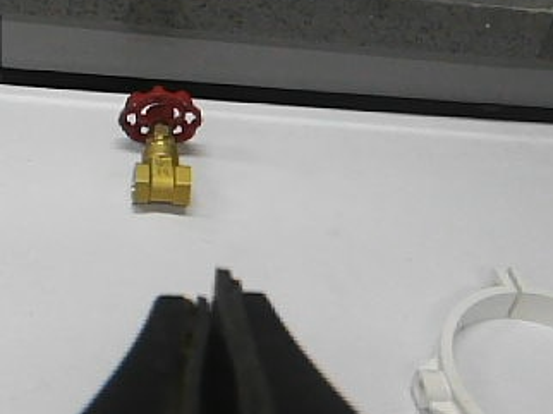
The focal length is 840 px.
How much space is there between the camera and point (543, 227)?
1.802 feet

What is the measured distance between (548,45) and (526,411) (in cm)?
26.9

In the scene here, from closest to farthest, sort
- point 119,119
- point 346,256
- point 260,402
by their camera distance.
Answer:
point 260,402 < point 346,256 < point 119,119

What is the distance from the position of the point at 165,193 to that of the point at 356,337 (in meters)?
0.136

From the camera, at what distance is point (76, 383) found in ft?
1.298

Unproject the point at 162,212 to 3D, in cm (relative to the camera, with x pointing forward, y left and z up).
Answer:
(49.8, 6.8, -0.3)

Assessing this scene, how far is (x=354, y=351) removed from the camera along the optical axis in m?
0.444

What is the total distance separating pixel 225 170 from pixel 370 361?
16.1 centimetres

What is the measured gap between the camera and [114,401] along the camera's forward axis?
3.57 inches

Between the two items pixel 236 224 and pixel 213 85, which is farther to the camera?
pixel 213 85

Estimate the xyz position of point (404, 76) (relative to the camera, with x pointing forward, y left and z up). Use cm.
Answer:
(61.2, -9.2, 9.4)

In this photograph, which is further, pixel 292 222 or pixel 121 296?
pixel 292 222

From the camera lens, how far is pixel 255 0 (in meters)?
0.541

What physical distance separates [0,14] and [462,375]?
0.358 meters

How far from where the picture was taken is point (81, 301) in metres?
0.434

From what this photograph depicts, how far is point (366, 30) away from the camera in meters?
0.563

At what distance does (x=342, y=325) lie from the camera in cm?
45.7

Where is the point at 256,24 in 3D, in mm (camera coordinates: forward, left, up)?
(552, 13, 121)

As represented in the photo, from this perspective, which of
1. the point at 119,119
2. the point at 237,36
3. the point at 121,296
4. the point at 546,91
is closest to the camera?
the point at 121,296

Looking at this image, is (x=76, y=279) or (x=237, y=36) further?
(x=237, y=36)

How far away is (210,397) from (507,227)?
0.452 meters

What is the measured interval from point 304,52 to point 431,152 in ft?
0.366

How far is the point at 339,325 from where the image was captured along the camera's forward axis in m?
0.456
